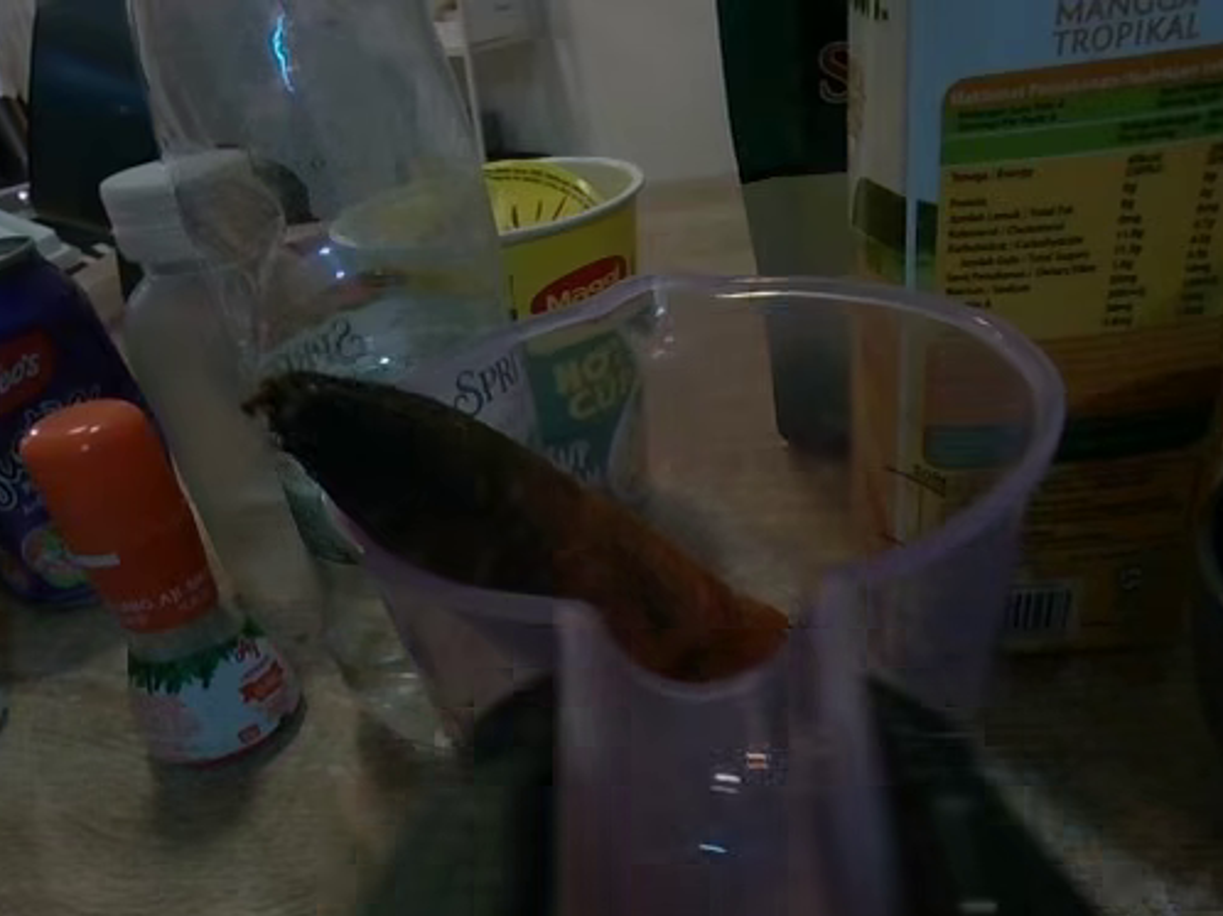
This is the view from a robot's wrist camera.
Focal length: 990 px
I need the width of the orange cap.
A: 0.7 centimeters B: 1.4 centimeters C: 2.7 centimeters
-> C
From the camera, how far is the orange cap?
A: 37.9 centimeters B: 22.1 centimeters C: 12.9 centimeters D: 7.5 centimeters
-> B
